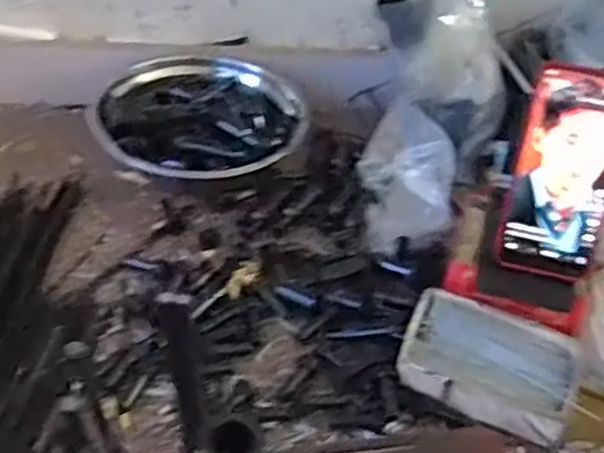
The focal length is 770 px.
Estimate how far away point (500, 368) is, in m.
0.580
